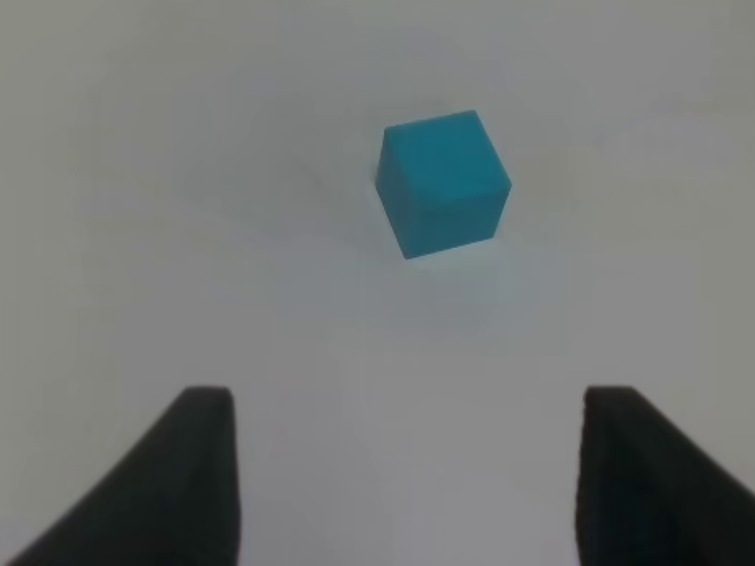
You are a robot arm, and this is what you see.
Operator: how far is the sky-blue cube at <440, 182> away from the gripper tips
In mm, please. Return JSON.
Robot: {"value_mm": 256}
